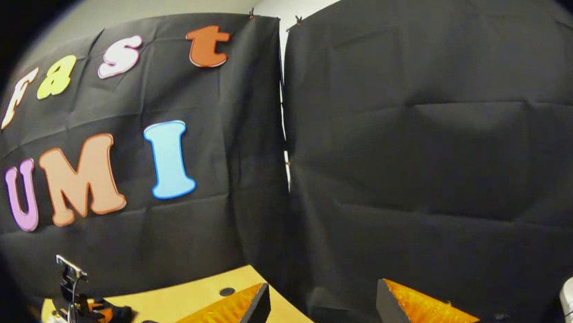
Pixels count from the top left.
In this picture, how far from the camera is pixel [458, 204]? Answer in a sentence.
Pixel [458, 204] sits 48 cm from the camera.
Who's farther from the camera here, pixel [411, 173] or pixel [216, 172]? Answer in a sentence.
In this photo, of pixel [411, 173] and pixel [216, 172], the more distant one is pixel [216, 172].
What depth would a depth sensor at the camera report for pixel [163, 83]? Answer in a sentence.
The camera is separated from pixel [163, 83] by 73 cm.
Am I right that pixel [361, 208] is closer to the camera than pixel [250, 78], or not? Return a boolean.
True
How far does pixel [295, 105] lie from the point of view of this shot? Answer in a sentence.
Pixel [295, 105] sits 97 cm from the camera.
